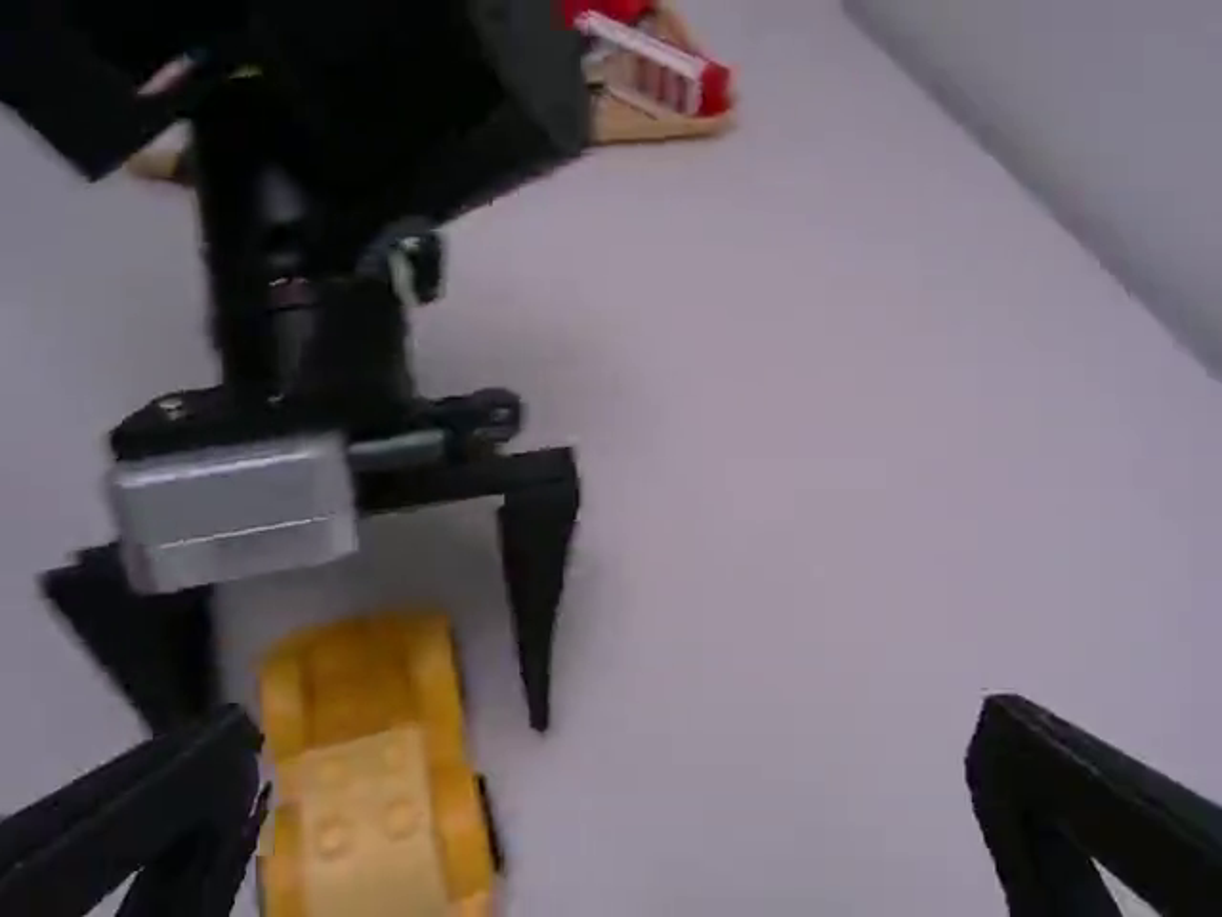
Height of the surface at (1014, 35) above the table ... 53 mm
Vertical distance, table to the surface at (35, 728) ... 0 mm
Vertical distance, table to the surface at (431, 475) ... 83 mm
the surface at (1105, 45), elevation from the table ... 77 mm
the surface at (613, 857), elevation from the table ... 0 mm
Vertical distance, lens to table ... 247 mm
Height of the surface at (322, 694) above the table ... 25 mm
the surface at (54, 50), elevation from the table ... 162 mm
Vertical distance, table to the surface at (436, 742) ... 26 mm
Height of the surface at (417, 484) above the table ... 82 mm
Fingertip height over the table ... 151 mm
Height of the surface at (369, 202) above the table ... 130 mm
